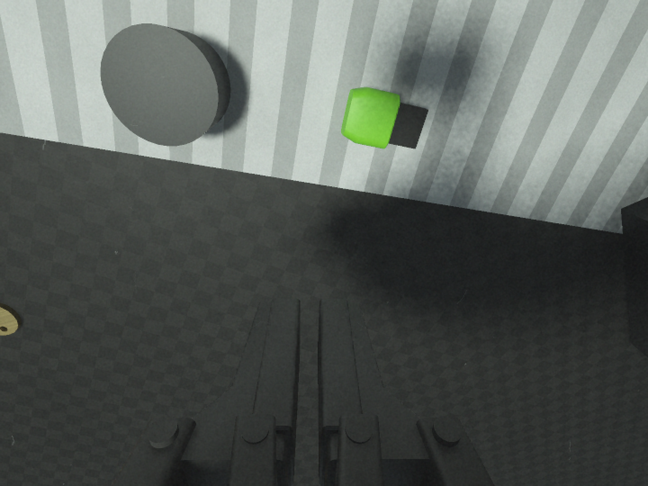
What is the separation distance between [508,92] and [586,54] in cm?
3.5

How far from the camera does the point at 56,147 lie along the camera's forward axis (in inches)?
5.99

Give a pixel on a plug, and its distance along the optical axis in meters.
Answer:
(382, 119), 0.142 meters

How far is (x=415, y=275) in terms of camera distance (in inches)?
7.86

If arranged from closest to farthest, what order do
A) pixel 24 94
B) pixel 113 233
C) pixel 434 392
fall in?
1. pixel 24 94
2. pixel 113 233
3. pixel 434 392

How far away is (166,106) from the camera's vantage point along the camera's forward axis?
122mm

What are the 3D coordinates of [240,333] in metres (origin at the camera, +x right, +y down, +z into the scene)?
(-0.051, 0.056, 0.211)

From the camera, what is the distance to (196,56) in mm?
115

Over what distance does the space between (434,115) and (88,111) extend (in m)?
0.150

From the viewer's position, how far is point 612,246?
7.86 inches

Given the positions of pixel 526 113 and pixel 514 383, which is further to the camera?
pixel 514 383

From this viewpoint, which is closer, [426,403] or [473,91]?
[473,91]

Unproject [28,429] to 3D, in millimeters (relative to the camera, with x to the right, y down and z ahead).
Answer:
(-207, 130, 239)

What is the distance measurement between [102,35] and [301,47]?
0.077 meters

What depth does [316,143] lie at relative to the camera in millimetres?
158

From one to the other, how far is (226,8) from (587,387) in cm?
33.8

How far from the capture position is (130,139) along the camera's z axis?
0.496ft

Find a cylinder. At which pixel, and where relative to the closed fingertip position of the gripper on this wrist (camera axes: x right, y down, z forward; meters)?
(164, 83), offset (-0.051, -0.078, 0.024)

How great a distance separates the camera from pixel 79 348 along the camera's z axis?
20.8 centimetres
